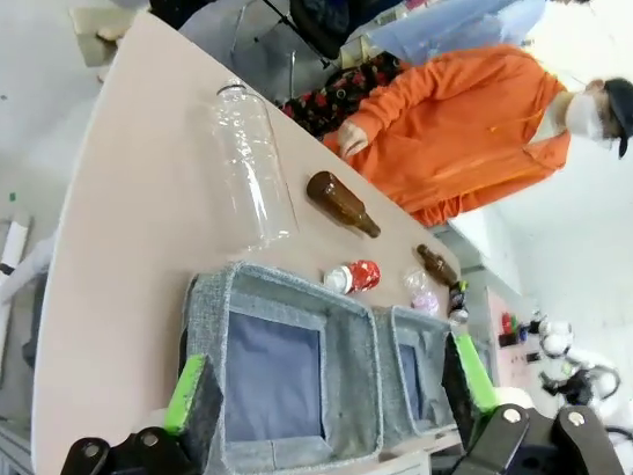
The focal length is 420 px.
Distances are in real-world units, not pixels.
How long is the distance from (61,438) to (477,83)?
1.116m

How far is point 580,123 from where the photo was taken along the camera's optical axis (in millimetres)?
886

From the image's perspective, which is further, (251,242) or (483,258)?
(483,258)

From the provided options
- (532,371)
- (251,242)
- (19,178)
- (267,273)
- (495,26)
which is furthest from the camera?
(532,371)

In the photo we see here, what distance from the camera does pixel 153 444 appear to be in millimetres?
90

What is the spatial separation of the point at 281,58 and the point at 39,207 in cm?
181.9

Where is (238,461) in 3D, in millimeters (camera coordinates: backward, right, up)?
(-427, -88, -255)

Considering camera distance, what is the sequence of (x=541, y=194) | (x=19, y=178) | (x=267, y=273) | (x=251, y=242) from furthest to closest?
1. (x=541, y=194)
2. (x=19, y=178)
3. (x=251, y=242)
4. (x=267, y=273)

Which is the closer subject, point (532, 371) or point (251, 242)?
point (251, 242)

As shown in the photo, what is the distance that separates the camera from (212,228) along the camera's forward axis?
1.666ft

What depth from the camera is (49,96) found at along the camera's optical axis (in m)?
1.143

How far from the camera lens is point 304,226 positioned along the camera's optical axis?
67.4 centimetres

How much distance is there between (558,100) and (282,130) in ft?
2.415

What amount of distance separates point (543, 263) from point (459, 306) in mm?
2429

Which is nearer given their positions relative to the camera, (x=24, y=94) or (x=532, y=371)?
(x=24, y=94)

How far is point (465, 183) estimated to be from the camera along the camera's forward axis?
105.6 centimetres

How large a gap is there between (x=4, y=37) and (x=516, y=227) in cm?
357.5

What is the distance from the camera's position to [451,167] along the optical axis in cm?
104.2

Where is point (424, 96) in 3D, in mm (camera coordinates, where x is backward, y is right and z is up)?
(-1029, 280, 366)

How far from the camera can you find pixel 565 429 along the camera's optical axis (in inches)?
3.24

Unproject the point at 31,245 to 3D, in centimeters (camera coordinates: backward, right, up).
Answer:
(-100.6, -81.0, -1.8)

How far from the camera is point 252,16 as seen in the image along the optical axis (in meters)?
2.284

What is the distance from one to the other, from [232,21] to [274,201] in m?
1.930
